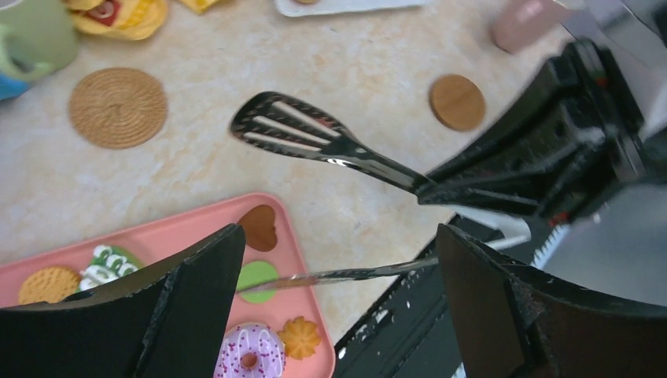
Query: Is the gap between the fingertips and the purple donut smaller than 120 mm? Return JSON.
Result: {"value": false}
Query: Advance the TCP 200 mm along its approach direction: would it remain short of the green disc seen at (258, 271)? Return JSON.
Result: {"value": false}
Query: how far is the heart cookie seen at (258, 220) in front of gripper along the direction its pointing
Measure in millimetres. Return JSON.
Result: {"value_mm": 134}
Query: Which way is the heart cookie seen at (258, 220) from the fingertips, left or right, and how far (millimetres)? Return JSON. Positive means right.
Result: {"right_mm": -89}
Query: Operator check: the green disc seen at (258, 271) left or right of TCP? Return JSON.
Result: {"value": "left"}
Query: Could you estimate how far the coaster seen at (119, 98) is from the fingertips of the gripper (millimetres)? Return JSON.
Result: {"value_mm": 358}
